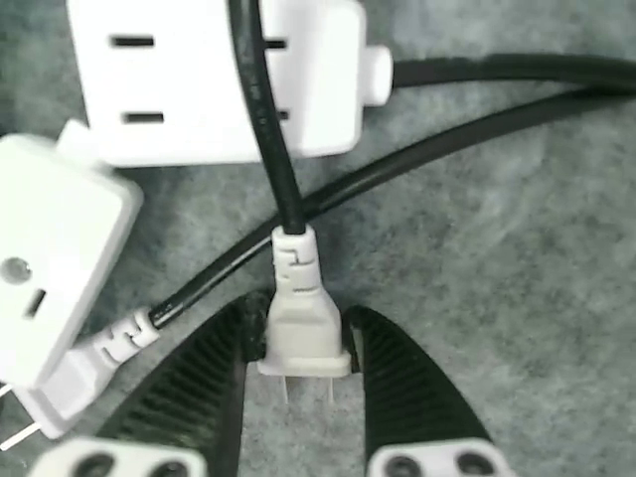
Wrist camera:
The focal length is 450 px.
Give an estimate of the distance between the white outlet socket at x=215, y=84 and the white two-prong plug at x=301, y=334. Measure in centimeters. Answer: 6.2 cm
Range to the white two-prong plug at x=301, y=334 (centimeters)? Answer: 11.0 cm
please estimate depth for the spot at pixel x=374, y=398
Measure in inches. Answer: 3.5 in
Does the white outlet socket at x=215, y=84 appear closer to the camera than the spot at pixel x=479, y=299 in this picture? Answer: Yes
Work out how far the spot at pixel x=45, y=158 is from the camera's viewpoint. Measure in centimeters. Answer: 8.8 cm
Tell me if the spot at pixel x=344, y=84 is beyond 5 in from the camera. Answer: No
